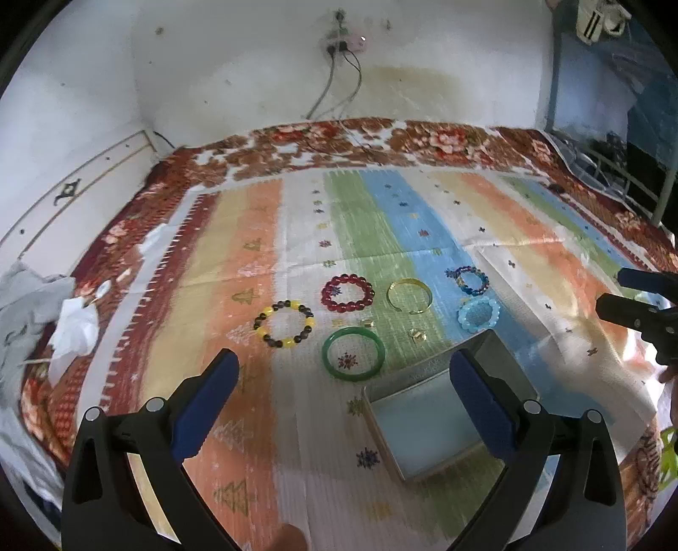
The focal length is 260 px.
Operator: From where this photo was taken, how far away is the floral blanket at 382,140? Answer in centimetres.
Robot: 92.6
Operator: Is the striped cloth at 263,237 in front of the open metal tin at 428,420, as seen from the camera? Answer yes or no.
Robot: no
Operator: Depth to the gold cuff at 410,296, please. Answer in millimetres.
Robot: 371
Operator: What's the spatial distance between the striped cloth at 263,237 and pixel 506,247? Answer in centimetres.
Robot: 48.8
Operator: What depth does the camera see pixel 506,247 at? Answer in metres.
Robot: 0.452
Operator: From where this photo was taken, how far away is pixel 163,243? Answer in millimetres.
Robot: 499
